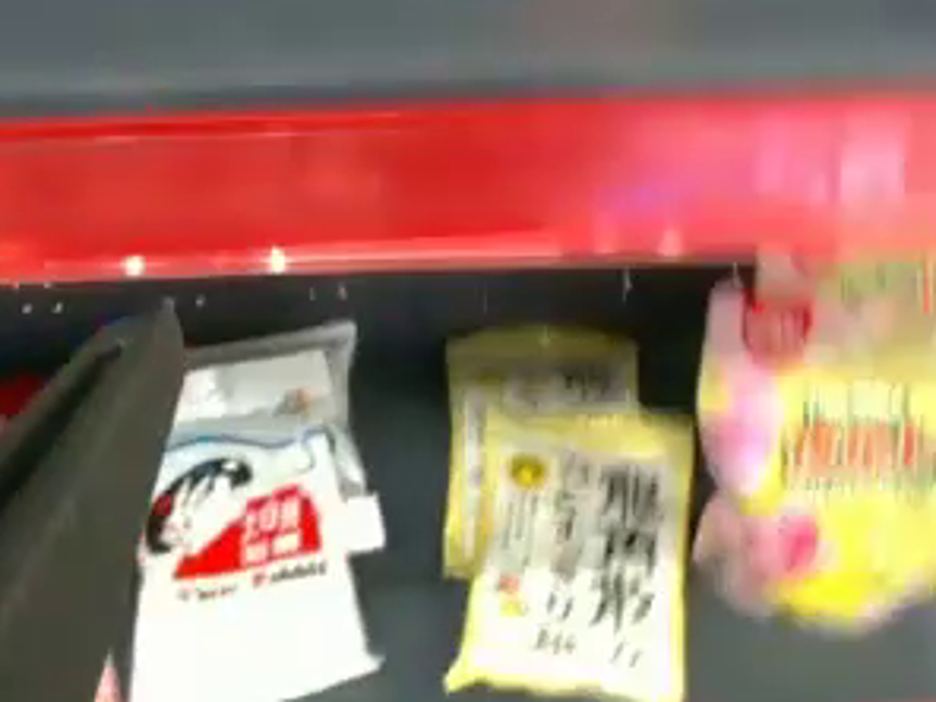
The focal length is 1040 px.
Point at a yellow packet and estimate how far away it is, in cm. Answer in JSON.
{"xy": [573, 608], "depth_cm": 59.8}
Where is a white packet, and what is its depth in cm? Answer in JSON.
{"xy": [251, 627], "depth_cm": 58.9}
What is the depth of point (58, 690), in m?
0.090
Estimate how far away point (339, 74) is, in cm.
25.6
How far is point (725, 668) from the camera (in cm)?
60.3
